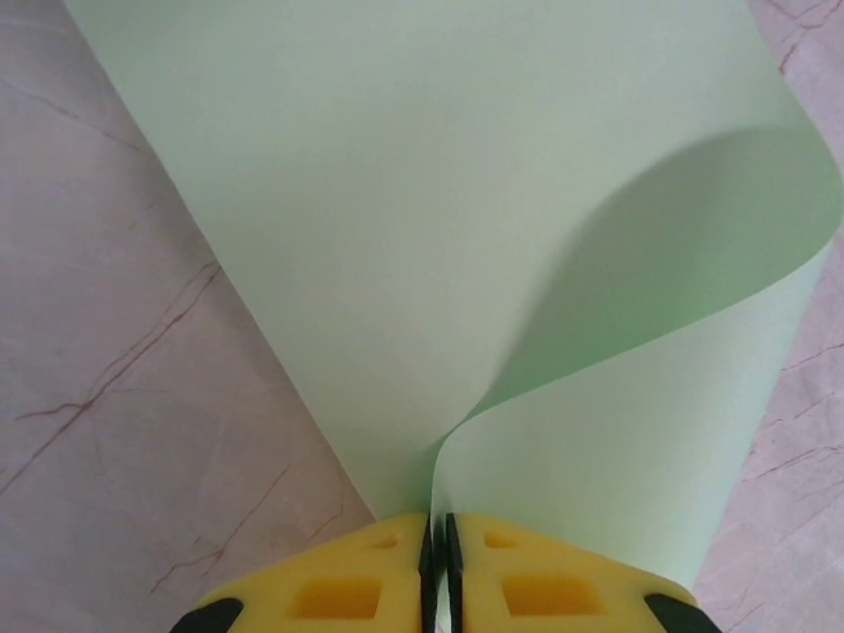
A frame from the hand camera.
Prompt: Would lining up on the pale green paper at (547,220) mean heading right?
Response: yes

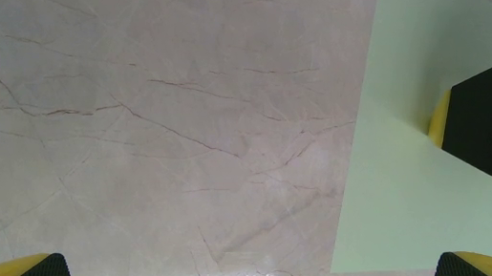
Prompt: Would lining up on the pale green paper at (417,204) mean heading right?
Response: yes

